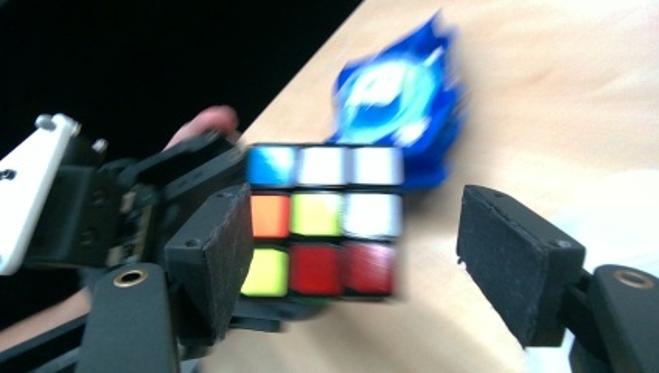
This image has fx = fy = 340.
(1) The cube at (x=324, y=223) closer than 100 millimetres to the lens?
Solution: no
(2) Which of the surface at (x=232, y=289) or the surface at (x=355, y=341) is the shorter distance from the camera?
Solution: the surface at (x=232, y=289)
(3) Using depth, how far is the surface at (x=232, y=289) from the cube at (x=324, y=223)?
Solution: 62 millimetres
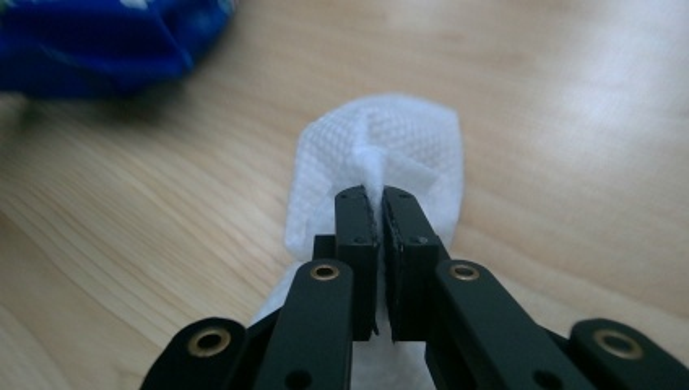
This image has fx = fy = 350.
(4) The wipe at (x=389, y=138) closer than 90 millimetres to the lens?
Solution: no
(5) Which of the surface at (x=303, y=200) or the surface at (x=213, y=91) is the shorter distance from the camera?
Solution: the surface at (x=303, y=200)
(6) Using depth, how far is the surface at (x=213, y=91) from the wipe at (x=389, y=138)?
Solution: 111 millimetres
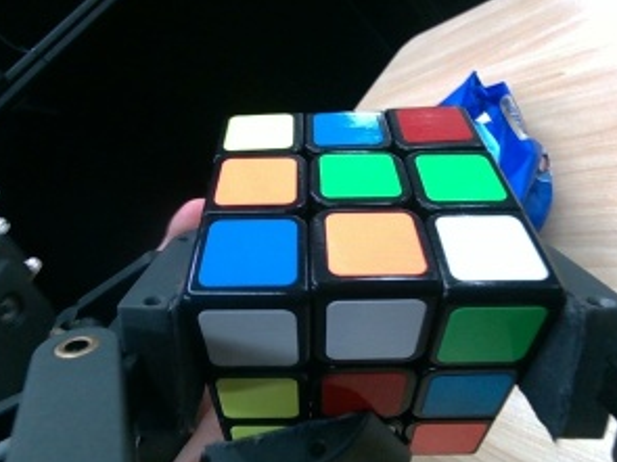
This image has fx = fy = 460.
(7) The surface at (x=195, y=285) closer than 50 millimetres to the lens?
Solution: no
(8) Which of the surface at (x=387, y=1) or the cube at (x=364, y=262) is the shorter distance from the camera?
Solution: the cube at (x=364, y=262)
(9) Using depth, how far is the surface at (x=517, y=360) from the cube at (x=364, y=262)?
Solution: 34 millimetres
